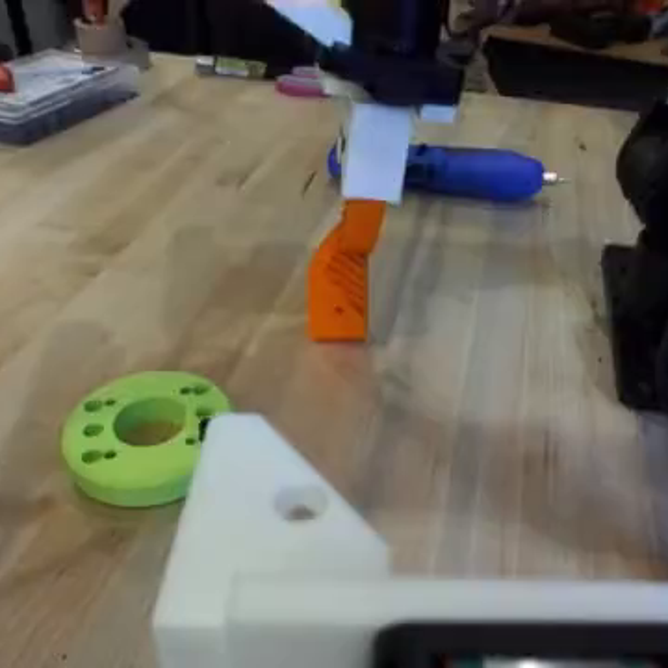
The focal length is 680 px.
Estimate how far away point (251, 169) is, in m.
0.673
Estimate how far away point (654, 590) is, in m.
0.123
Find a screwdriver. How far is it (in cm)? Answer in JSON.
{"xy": [494, 175], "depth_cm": 63.5}
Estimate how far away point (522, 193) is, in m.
0.644
